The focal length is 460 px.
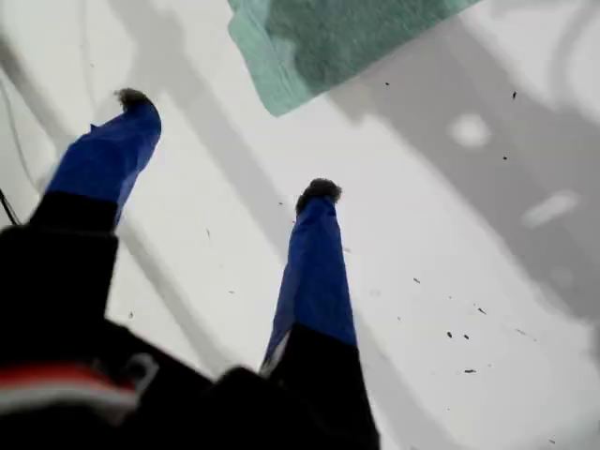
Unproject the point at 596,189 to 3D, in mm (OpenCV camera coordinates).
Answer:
(114, -13, 176)

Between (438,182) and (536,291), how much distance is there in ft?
0.217

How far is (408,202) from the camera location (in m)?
0.226

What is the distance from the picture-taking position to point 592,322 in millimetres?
201

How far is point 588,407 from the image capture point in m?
0.224

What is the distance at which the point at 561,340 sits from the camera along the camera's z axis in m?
0.215

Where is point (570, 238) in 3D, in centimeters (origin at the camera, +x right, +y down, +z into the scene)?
(11.2, 0.6, 19.0)

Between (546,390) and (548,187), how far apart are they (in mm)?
111

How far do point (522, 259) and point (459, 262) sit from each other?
0.029 m

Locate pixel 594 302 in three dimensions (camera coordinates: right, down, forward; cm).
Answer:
(12.6, 3.3, 19.7)

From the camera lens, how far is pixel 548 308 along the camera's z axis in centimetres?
21.1

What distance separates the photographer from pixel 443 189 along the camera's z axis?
21.3 centimetres

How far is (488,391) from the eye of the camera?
0.835 ft

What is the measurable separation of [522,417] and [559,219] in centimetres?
12.2

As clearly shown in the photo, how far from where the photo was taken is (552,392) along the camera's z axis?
0.758 feet

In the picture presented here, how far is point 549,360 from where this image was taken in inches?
8.79

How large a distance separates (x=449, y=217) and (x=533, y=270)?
4.2 cm
